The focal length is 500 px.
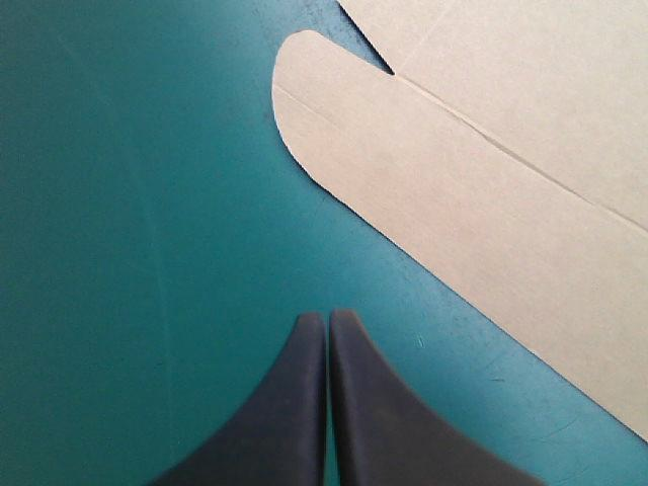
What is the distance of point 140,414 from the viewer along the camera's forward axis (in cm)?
37.0

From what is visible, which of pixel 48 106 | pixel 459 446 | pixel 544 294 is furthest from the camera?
pixel 48 106

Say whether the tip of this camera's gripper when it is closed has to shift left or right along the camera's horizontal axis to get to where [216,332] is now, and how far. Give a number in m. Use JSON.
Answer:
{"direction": "left", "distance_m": 0.078}

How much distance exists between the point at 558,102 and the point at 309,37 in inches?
7.85

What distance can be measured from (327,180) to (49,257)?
0.25 metres

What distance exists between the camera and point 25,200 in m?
0.45

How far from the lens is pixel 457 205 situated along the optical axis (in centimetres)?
35.0

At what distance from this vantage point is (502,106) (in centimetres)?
36.0

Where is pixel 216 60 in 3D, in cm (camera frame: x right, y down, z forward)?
(-9.0, -13.7, 43.6)

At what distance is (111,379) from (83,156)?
19.4 centimetres

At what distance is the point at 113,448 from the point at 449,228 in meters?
0.29

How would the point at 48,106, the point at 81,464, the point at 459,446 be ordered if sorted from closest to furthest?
the point at 459,446
the point at 81,464
the point at 48,106

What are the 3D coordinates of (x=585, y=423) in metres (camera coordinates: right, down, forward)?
(0.156, 0.121, 0.298)

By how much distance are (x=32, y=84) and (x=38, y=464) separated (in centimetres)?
33.5

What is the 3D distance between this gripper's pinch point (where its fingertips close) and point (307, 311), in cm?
24.1

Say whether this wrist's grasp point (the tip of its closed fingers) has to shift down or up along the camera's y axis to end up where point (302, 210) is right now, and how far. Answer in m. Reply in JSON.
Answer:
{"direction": "up", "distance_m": 0.038}

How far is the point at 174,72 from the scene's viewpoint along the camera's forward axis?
444 millimetres

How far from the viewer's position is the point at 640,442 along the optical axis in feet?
0.95

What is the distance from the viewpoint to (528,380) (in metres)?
0.31

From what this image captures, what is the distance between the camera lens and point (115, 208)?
422 millimetres

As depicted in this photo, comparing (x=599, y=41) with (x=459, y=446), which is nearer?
(x=459, y=446)

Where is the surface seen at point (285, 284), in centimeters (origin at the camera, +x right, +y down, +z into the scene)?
(-2.6, 4.9, 36.8)

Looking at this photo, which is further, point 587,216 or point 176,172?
point 176,172

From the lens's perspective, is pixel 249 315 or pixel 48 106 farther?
pixel 48 106

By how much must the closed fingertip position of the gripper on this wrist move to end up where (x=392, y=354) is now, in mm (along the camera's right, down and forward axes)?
(47, 60, 216)

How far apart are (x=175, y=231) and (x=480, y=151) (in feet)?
0.79

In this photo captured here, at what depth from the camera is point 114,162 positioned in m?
0.43
